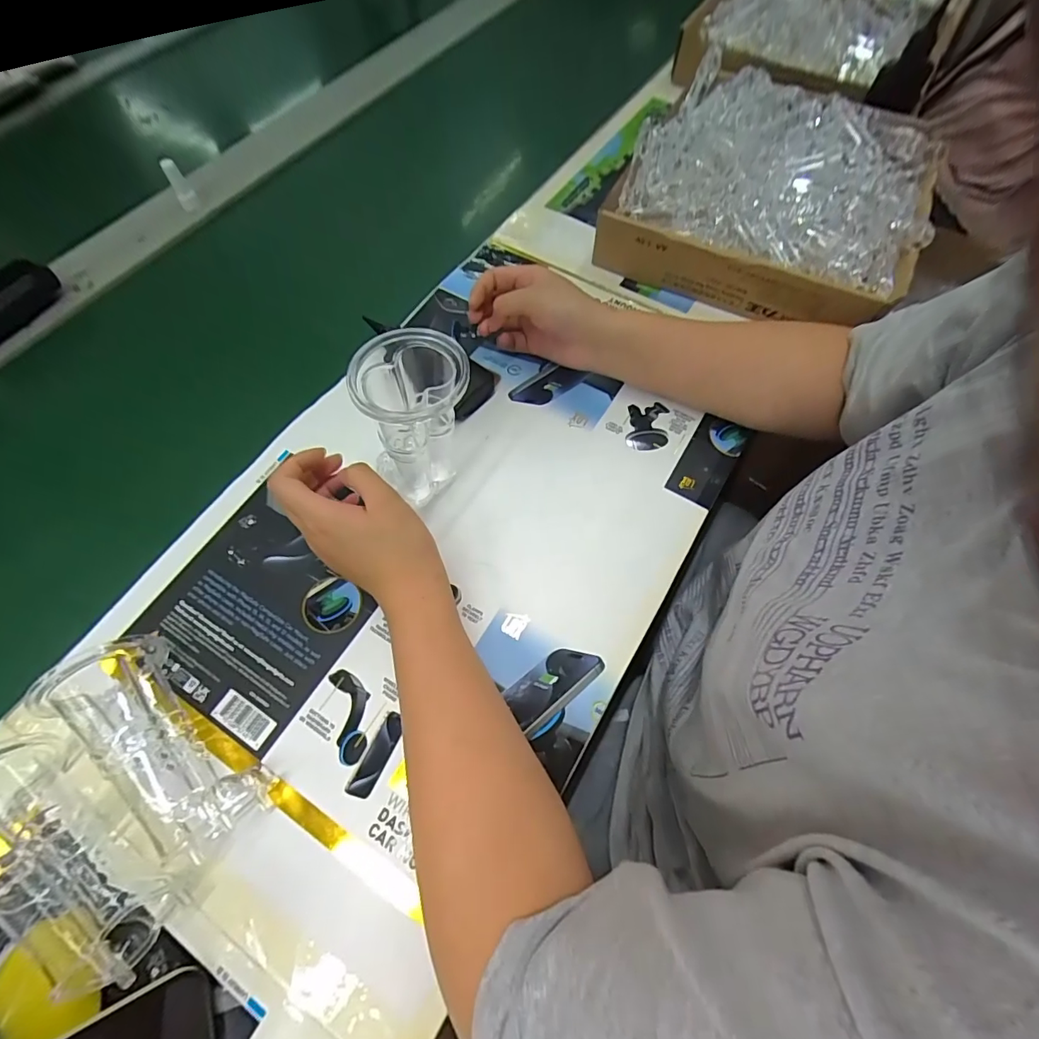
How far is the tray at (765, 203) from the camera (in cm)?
49.1
